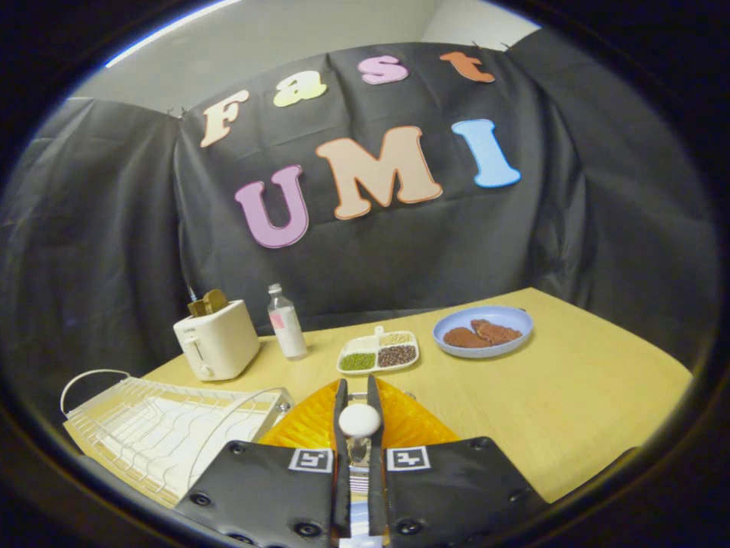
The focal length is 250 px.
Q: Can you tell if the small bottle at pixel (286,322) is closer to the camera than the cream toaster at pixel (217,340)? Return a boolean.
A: false
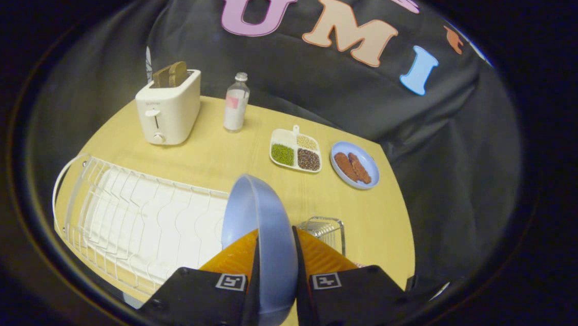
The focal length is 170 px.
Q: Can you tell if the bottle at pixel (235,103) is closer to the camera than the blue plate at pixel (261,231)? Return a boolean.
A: false
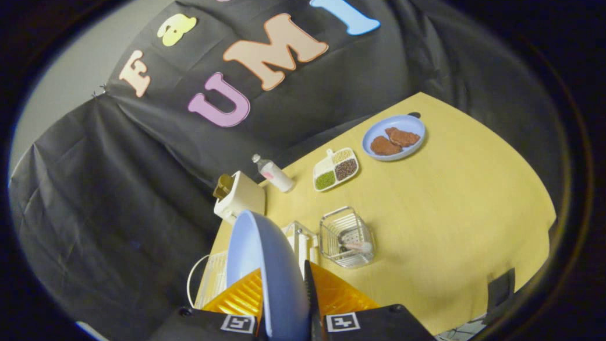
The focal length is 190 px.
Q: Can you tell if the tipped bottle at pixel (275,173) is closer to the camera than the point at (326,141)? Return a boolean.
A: true
